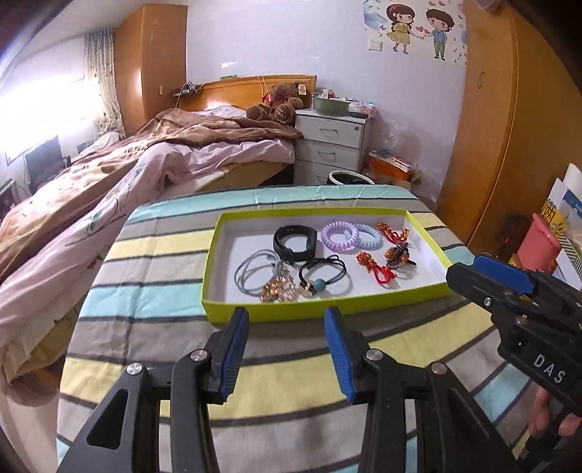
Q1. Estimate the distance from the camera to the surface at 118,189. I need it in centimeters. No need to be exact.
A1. 48 cm

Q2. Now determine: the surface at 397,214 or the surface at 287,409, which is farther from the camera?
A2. The surface at 397,214

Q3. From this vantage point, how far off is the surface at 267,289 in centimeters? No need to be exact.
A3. 22 cm

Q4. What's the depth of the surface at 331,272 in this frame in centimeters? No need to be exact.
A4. 25 cm

